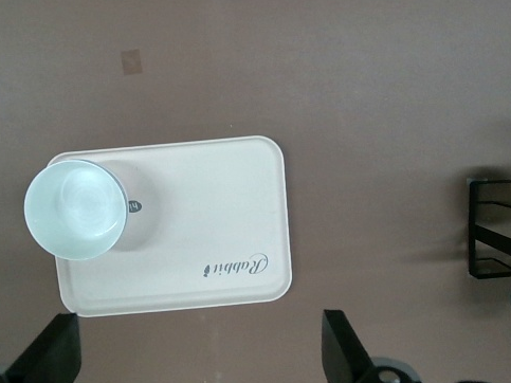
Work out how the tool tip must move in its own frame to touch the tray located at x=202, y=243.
25 millimetres to the left, 76 millimetres down, 373 millimetres forward

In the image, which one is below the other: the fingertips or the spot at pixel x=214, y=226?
the fingertips

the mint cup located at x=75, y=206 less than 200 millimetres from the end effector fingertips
no

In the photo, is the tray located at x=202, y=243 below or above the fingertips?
above

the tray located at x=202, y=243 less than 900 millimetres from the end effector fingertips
yes

